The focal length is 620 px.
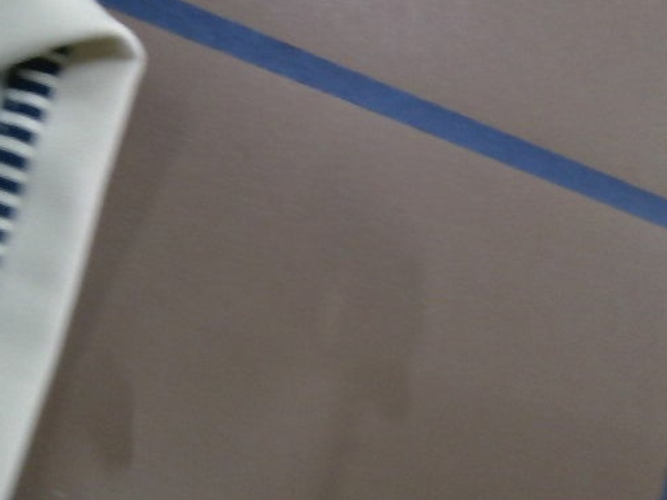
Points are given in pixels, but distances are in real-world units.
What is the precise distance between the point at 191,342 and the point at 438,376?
8.1 cm

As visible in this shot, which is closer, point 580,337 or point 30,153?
point 30,153

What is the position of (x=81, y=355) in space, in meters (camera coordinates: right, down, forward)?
(-0.069, 0.029, 0.168)

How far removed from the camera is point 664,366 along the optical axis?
238mm

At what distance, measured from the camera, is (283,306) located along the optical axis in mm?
188

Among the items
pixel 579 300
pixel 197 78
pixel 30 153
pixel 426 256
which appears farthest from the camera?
pixel 579 300

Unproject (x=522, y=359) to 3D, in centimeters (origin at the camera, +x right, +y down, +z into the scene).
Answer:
(6.4, 3.7, 21.7)

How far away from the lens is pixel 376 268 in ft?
0.647

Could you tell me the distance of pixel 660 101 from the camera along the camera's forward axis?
0.755 ft

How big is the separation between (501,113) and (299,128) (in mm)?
70

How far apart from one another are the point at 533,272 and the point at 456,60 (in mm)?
76

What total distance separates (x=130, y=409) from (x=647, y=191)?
0.192 meters

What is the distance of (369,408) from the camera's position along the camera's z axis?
0.653 ft

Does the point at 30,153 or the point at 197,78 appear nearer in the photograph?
the point at 30,153

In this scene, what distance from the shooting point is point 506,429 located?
0.216 metres

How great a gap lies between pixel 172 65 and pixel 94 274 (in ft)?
0.206

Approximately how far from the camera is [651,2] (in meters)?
0.227

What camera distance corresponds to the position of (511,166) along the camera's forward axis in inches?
8.34

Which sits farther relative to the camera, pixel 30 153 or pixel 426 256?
pixel 426 256

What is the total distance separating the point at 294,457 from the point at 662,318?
0.477 feet

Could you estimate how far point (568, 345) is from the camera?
223 mm

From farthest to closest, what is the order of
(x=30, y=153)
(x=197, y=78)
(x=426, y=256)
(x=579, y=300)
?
(x=579, y=300), (x=426, y=256), (x=197, y=78), (x=30, y=153)

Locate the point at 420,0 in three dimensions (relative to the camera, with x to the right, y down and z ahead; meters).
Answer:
(0.028, -0.080, 0.198)
